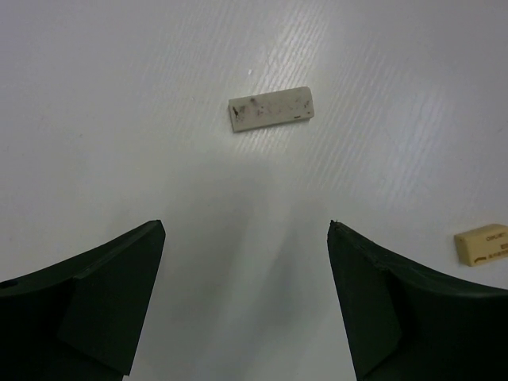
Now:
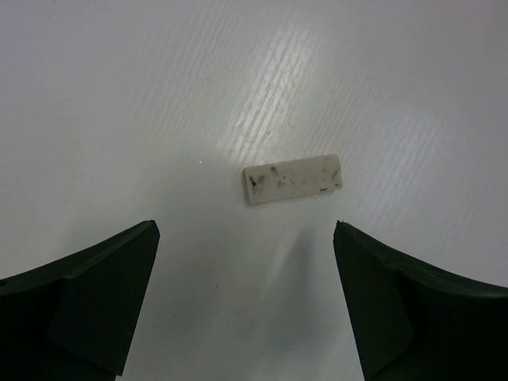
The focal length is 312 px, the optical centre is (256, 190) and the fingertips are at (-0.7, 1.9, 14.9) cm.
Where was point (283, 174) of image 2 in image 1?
[261, 104]
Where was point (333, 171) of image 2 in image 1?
[305, 101]
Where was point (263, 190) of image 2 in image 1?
[245, 118]
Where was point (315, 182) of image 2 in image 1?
[289, 110]
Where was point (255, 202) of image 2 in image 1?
[238, 130]
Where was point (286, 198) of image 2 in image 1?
[265, 125]
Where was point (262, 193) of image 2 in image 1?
[243, 121]
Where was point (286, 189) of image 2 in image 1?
[264, 117]
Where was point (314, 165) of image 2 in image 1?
[288, 96]
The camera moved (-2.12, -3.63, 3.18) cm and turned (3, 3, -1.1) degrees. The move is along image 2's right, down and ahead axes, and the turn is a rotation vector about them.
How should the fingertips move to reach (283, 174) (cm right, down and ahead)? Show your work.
In image 1: (261, 104)
Lens distortion: small
With the camera's turn undone = (261, 104) rotated by (-3, -3, 1.1) degrees = (246, 121)
Parallax in y = 121 - 174 = -53 px
Pixels from centre = 121 - 190 = -69 px
Depth = (focal length * move down - pixels from centre * move ahead) / parallax = (312 * (-3.63) - (-69) * 3.18) / (-53) = (-1132.56 - (-219.42)) / (-53) = -913.14 / (-53) = 17.2 cm
Right of the camera = (x - centre x) * depth / focal length = (283 - 256) * 17.2 / 312 = 1.5 cm
Down from the camera = (y - centre y) * depth / focal length = (174 - 190) * 17.2 / 312 = -0.9 cm
Offset = (right, down, depth) - fingertips = (1.5, -0.9, 17.2) - (-0.7, 1.9, 14.9) = (2.2, -2.8, 2.3) cm
Between the fingers? no
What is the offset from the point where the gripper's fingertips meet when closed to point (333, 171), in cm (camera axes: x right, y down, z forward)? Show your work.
In image 1: (305, 101)
Lens distortion: small
With the camera's turn undone = (305, 101) rotated by (-3, -3, 1.1) degrees = (289, 120)
Parallax in y = 120 - 171 = -51 px
Pixels from centre = 120 - 190 = -70 px
Depth = (focal length * move down - pixels from centre * move ahead) / parallax = (312 * (-3.63) - (-70) * 3.18) / (-51) = (-1132.56 - (-222.6)) / (-51) = -909.96 / (-51) = 17.8 cm
Right of the camera = (x - centre x) * depth / focal length = (333 - 256) * 17.8 / 312 = 4.4 cm
Down from the camera = (y - centre y) * depth / focal length = (171 - 190) * 17.8 / 312 = -1.1 cm
Offset = (right, down, depth) - fingertips = (4.4, -1.1, 17.8) - (-0.7, 1.9, 14.9) = (5.1, -3.0, 2.9) cm
Between the fingers? no
